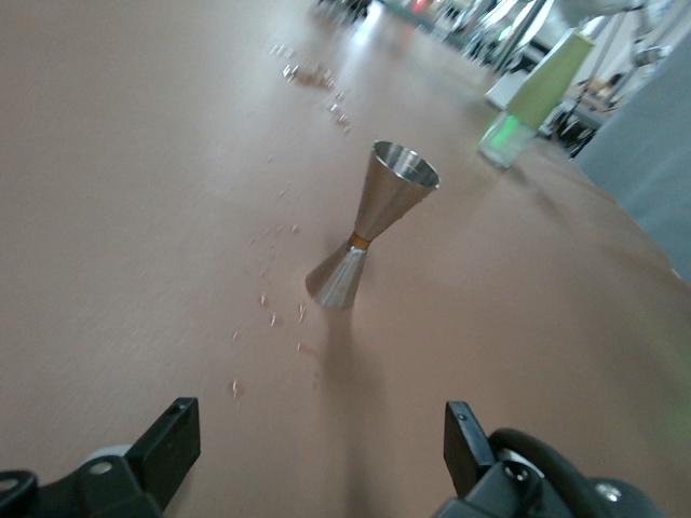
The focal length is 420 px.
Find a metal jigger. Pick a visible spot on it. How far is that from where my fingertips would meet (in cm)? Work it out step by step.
Where the fingertips would meet: pixel (322, 421), depth ≈ 16.4 cm
Metal jigger: pixel (400, 178), depth ≈ 24.0 cm
Forward = object depth − fingertip depth = 24.0 − 16.4 = 7.6 cm
Right of the fingertips ≈ 4.0 cm
Down from the fingertips ≈ -11.1 cm
Distance = √(forward² + right² + down²) = √(7.6² + 4.0² + (-11.1)²) = 14.0 cm
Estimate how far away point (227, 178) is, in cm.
36.7
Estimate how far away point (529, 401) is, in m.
0.33
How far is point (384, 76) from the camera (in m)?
0.88
